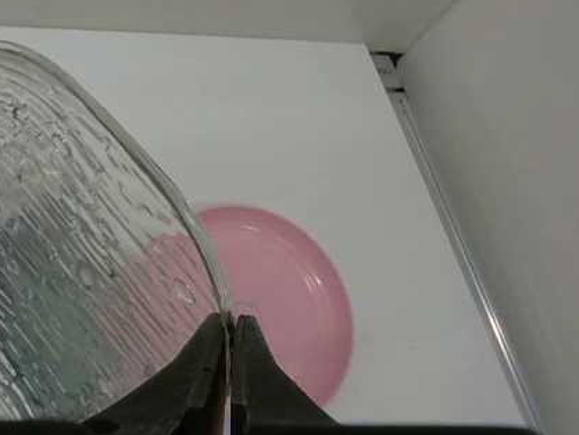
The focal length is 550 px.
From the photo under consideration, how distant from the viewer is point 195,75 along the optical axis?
566 mm

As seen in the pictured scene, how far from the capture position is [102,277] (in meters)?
0.171

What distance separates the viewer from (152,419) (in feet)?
0.250

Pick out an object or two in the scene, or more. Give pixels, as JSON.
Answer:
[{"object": "clear glass plate", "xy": [59, 235]}]

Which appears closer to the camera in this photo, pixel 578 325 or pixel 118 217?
pixel 118 217

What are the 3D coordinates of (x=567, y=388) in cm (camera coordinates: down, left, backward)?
(19.4, -31.4, -62.1)

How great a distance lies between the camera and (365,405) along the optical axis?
1.636 ft

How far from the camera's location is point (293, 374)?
46.9 centimetres

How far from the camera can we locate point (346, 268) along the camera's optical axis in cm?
55.4

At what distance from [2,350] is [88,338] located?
1.56 inches

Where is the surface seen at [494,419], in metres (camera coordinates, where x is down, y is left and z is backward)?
(0.211, -0.215, -0.568)

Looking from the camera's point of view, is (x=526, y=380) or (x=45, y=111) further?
(x=526, y=380)

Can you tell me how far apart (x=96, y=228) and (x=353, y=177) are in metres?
0.468

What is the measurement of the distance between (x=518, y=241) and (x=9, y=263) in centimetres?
60.2

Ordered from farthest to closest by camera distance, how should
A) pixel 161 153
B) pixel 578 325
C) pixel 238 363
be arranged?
1. pixel 578 325
2. pixel 161 153
3. pixel 238 363

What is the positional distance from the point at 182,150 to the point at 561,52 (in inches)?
16.12

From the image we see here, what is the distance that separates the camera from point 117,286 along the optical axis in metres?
0.170

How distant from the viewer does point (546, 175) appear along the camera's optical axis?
0.625 metres
